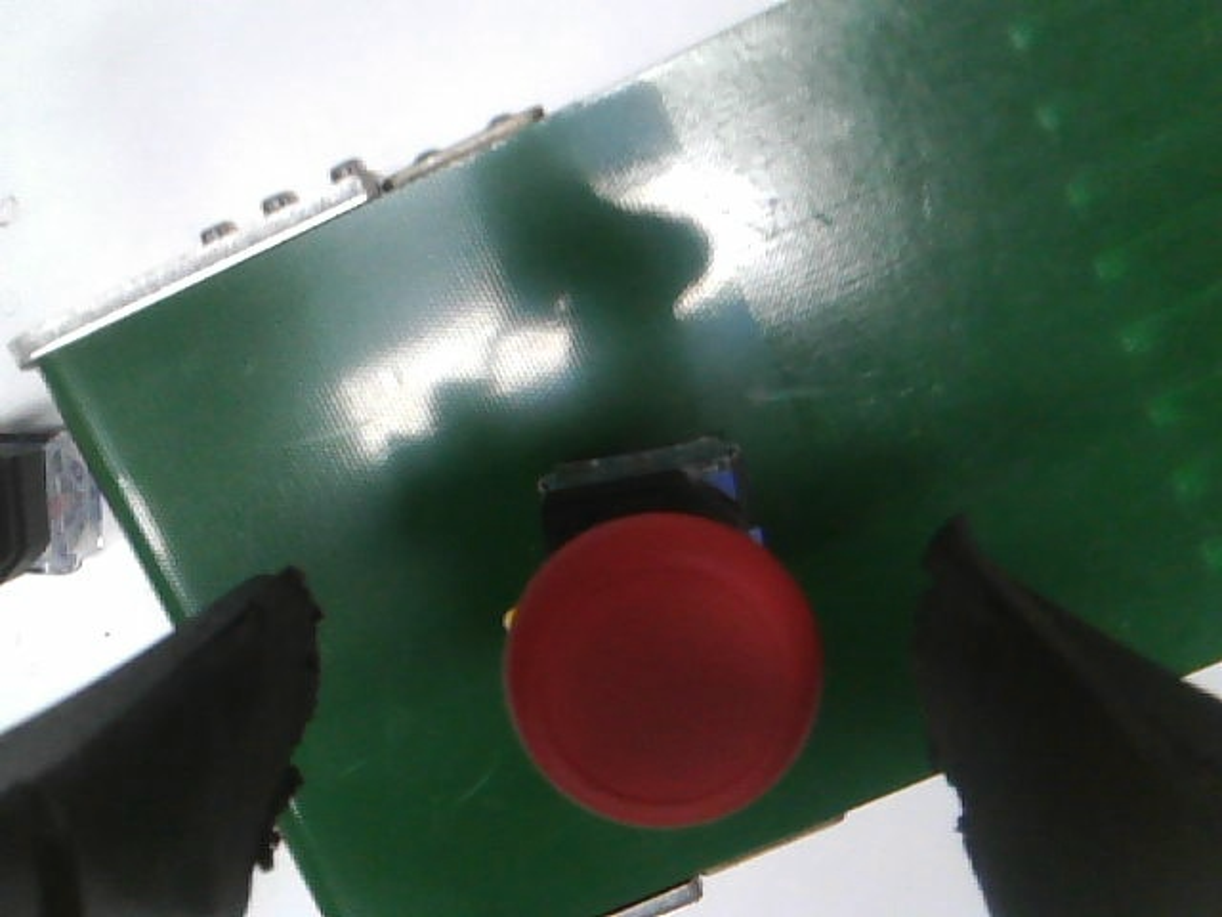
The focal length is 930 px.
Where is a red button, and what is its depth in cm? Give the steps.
Position in the image: (663, 667)
Opposite edges: (506, 670), (821, 670)
Apparent size = 821 - 506 = 315 px
Actual size ≈ 4.0 cm
Distance from the camera = focal length × actual size / apparent size = 930 × 4.0 / 315 = 11.8 cm
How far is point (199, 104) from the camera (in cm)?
24.4
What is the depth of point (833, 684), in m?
0.190
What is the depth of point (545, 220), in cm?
17.8
